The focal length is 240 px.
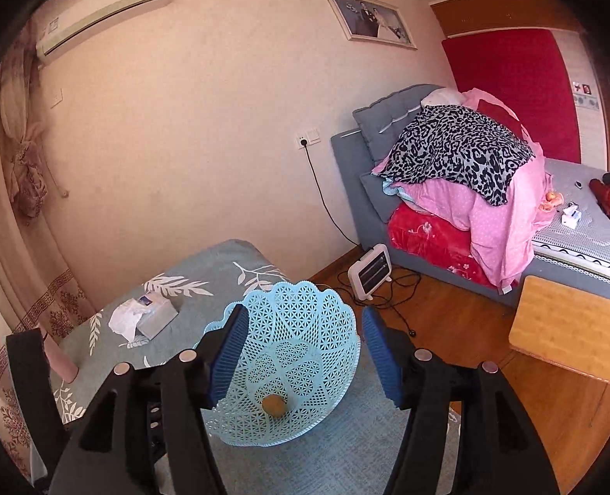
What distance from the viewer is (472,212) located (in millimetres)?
854

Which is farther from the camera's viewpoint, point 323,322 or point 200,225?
point 200,225

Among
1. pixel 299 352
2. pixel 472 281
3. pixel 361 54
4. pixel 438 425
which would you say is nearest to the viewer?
pixel 438 425

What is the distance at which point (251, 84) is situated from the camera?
3.579 feet

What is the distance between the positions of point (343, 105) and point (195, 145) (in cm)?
101.2

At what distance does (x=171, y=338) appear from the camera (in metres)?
0.38

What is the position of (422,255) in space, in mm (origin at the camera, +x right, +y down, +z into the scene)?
(666, 46, 1239)

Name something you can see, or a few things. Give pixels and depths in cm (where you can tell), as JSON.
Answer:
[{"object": "white heater", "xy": [370, 272], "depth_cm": 134.1}, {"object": "wooden stool", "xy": [562, 325]}, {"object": "small brown fruit", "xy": [274, 404], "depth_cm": 21.4}]

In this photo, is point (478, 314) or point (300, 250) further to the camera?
point (300, 250)

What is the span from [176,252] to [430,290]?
1.40m

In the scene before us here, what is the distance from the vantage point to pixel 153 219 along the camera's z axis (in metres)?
1.01

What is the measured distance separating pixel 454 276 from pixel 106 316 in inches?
59.87

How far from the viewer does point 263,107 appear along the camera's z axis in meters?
1.17

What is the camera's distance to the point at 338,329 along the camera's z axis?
26.2 centimetres

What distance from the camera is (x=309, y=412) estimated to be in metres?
0.20

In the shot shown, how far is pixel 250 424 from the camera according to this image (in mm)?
203

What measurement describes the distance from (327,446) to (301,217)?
52.81 inches

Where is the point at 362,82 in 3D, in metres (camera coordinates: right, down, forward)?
(0.439, -1.249, 1.457)
